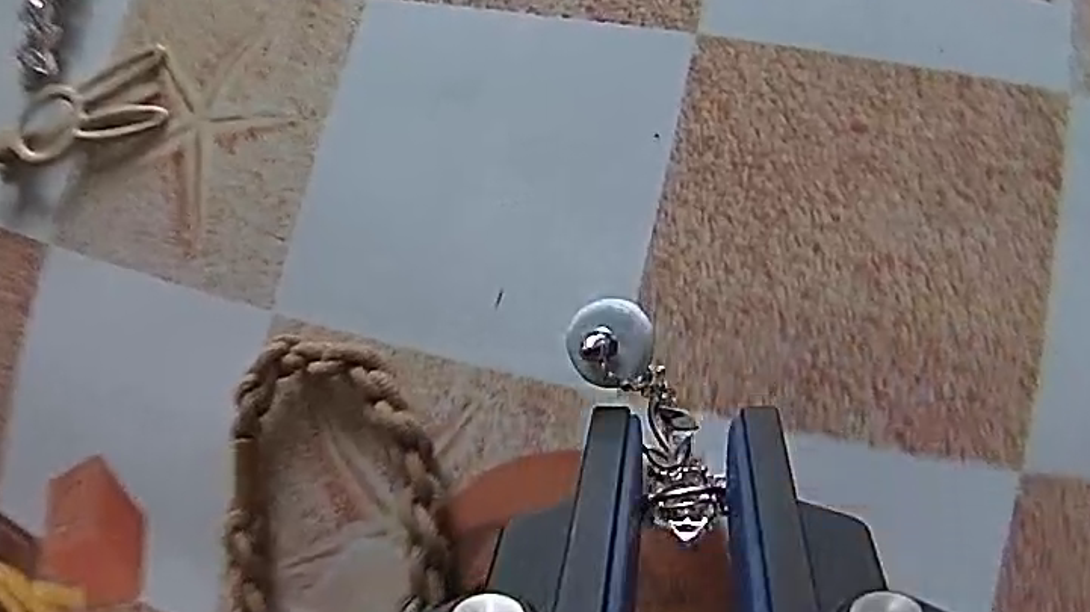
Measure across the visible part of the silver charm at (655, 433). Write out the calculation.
True size ≈ 3.7 cm
Edge pixels: (592, 302), (703, 532)
Size in the image = √((703 − 592)² + (532 − 302)²) = 255 px
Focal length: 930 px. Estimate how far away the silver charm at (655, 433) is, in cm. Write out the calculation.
Depth = focal length × true size ÷ size in the image = 930 × 3.7 ÷ 255 = 13.5 cm
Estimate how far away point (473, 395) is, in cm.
15.0
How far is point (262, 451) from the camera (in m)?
0.15
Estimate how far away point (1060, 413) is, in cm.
13.7
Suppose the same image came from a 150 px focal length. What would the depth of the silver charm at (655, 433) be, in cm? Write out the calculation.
Depth = focal length × true size ÷ size in the image = 150 × 3.7 ÷ 255 = 2.2 cm
